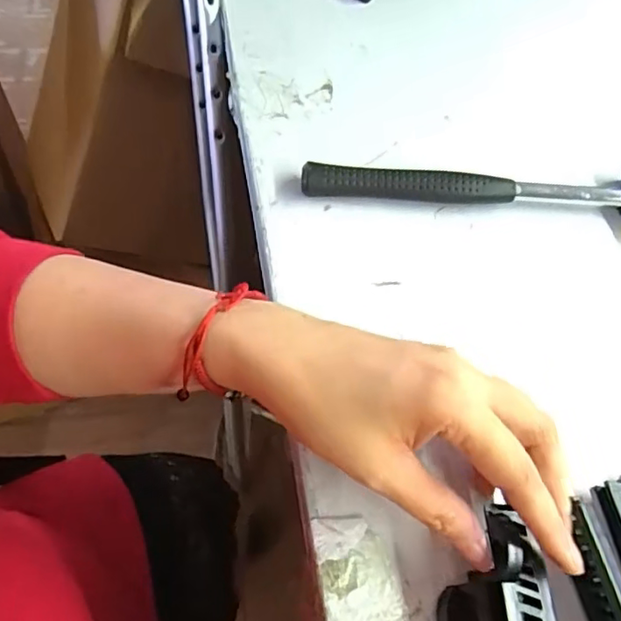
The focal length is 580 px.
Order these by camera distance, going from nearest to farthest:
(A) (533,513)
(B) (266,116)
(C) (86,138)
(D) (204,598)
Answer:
(A) (533,513) < (B) (266,116) < (D) (204,598) < (C) (86,138)

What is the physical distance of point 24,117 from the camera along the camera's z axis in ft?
4.687

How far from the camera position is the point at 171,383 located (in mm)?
294

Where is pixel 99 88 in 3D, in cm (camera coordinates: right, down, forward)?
(-24.7, -26.0, 66.5)

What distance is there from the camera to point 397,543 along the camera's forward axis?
276 millimetres

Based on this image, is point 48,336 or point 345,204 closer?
point 48,336

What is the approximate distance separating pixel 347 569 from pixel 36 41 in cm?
164.2

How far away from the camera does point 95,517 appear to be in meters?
0.436

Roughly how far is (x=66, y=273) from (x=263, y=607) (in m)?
0.783

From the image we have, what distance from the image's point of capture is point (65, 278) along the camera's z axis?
298 mm

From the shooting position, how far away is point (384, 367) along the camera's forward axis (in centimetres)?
23.8

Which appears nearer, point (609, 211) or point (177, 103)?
point (609, 211)

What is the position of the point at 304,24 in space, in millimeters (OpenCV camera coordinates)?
(-5, -234, 461)

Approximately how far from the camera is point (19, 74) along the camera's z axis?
1404 millimetres

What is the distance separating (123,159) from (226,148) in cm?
27.1

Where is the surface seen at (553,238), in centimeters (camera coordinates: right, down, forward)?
(15.7, -4.7, 37.4)

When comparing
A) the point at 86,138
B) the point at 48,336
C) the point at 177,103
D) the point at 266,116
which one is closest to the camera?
the point at 48,336

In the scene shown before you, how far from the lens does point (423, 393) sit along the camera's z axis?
0.749 ft

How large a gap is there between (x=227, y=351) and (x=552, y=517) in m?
0.147

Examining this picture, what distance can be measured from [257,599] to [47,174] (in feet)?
2.318

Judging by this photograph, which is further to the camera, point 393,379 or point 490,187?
point 490,187

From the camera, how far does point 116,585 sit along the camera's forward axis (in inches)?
15.59

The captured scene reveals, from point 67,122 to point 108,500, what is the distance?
50.2 centimetres
